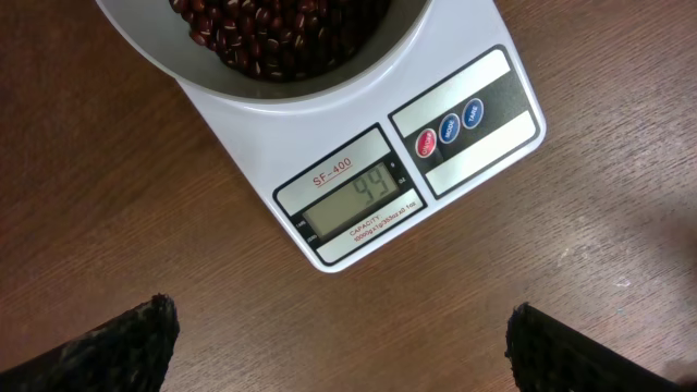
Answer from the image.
(1) What's your best estimate of how long the display seen at <362, 194> is (cm)?
Solution: 5.2
(2) Width across the display seen at <362, 194>, please. Use cm.
Solution: 1.7
(3) Give the 3D distance separating the white scale seen at <359, 154> and the display seen at <362, 194>. Use cm.
Solution: 2.2
